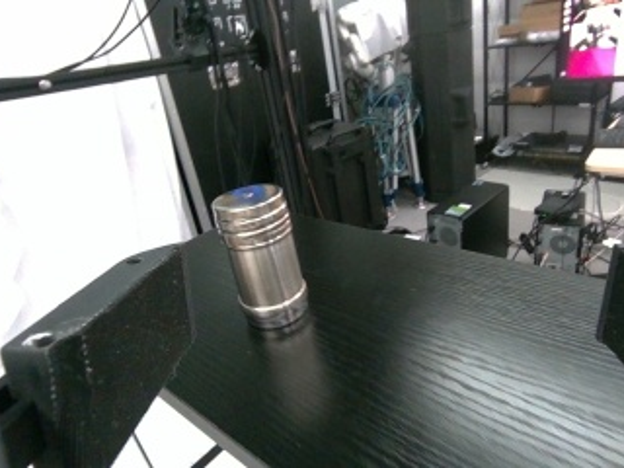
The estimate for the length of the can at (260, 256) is 9 cm.
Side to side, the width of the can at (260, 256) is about 4 cm.
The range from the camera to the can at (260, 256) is 24 cm.
